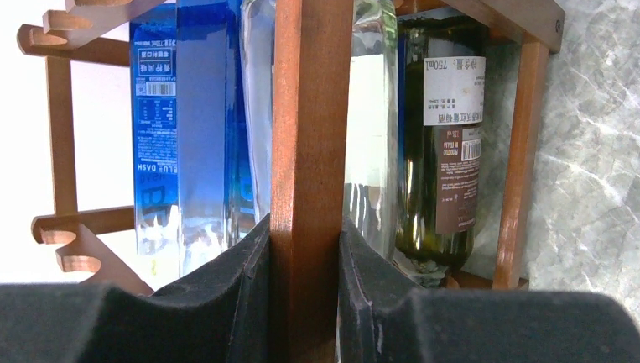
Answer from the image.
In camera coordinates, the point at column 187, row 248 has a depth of 25.3 centimetres.
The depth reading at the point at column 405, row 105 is 26.1 centimetres.
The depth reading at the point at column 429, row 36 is 24.7 centimetres.
